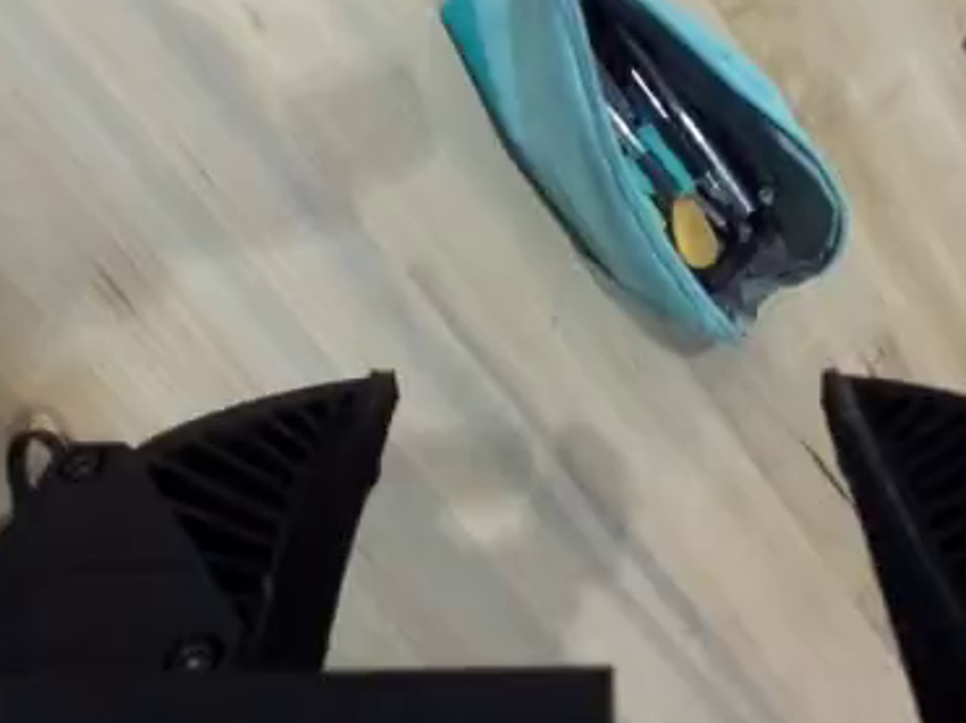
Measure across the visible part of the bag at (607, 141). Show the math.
Physical size ≈ 11.4 cm
Endpoints: (549, 200), (711, 37)
Size in pixels = √((711 - 549)² + (200 - 37)²) = 230 px
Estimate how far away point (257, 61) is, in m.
0.45
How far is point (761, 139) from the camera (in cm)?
46.6
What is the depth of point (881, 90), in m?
0.57
